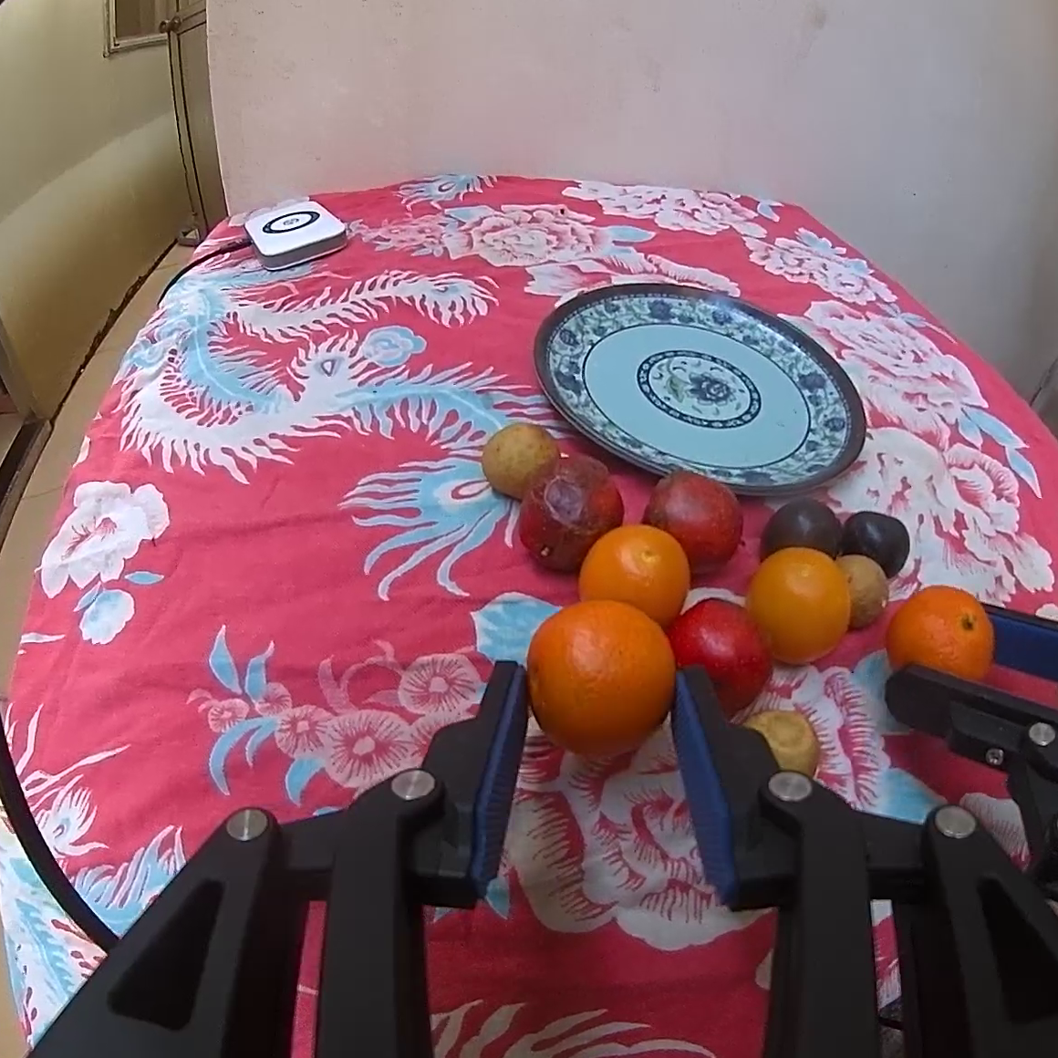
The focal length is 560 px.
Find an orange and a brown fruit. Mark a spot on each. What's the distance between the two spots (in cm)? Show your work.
Orange: at (599, 659), depth ≈ 10.9 cm
Brown fruit: at (518, 453), depth ≈ 17.6 cm
Gap in the image plane ≈ 5.6 cm
Depth gap = 17.6 - 10.9 = 6.7 cm
Distance = √(gap in the image plane² + depth gap²) = √(5.6² + 6.7²) = 8.7 cm
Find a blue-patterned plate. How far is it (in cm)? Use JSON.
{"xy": [665, 375], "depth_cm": 24.2}
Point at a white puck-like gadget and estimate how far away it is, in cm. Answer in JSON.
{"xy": [295, 231], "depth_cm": 29.3}
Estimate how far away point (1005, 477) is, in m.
0.243
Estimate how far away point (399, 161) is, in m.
0.369
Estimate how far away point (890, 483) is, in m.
0.221
